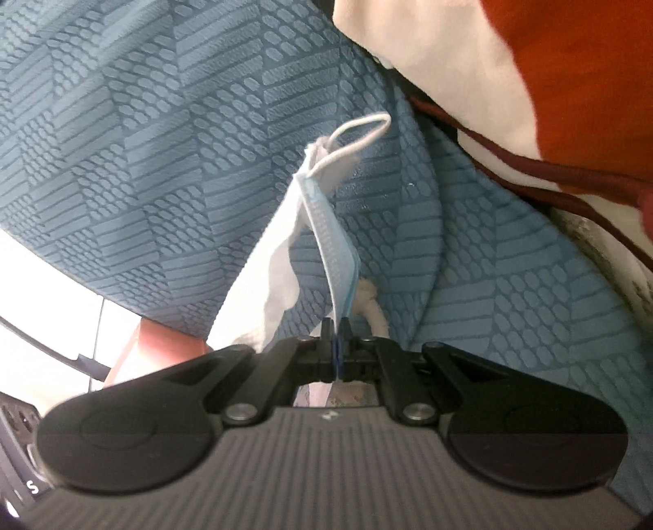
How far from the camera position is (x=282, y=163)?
0.781ft

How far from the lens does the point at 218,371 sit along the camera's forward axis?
0.234 feet

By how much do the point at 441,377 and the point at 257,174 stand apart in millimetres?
213

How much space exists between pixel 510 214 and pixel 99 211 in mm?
339

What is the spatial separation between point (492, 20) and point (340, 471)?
131mm

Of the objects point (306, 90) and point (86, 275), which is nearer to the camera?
point (306, 90)

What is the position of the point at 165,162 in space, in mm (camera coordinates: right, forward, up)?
(-137, 214, 75)

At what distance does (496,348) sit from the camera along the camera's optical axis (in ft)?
0.565

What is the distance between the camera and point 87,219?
0.222 meters

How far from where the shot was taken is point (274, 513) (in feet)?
0.102

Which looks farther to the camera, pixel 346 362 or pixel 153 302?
pixel 153 302

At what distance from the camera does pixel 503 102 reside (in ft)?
0.332

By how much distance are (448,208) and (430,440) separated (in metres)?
0.201

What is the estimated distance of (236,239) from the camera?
0.271 metres

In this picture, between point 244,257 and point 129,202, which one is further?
point 244,257

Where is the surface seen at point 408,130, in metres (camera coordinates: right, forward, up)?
(0.060, 0.222, 0.098)

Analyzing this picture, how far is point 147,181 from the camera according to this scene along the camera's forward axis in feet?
0.716

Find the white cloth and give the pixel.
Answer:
(261, 294)
